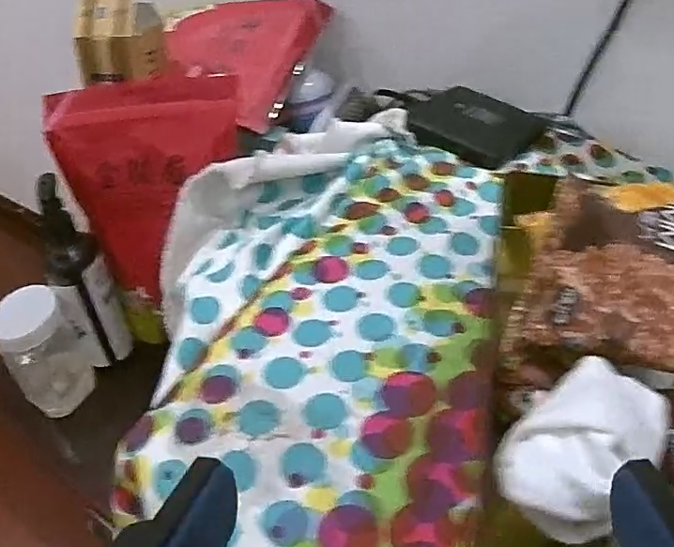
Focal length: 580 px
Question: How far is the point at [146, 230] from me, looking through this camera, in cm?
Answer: around 47.9 cm

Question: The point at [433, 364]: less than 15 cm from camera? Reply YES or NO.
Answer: NO

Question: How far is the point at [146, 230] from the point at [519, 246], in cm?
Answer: around 30.8 cm

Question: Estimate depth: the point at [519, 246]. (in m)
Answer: around 0.355 m

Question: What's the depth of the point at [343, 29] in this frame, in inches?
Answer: around 24.6 in

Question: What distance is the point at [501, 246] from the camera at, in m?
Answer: around 0.344 m

